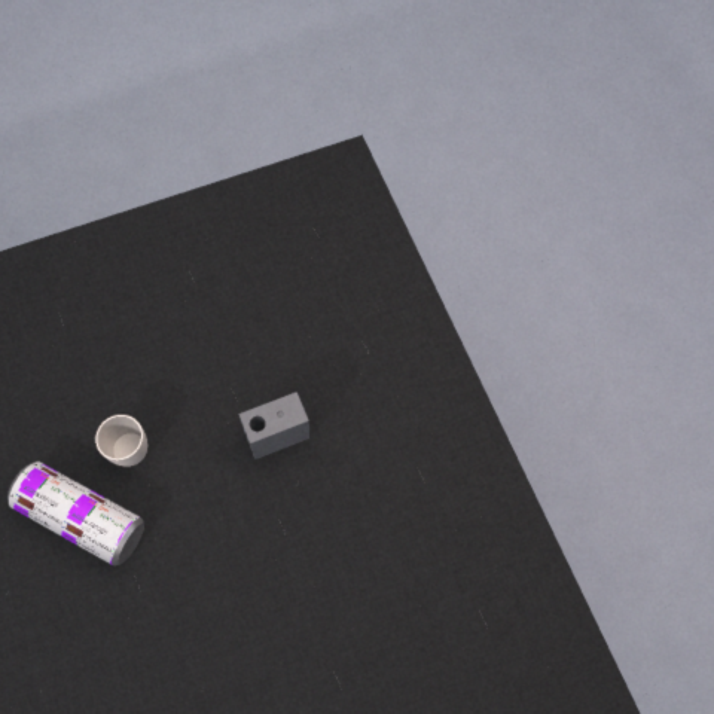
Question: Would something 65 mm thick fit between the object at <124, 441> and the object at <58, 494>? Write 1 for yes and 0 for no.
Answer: 0

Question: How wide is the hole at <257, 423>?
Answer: ~17 mm

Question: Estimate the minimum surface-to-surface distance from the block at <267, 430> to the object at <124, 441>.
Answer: ~101 mm

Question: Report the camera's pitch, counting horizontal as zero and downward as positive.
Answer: ~69°

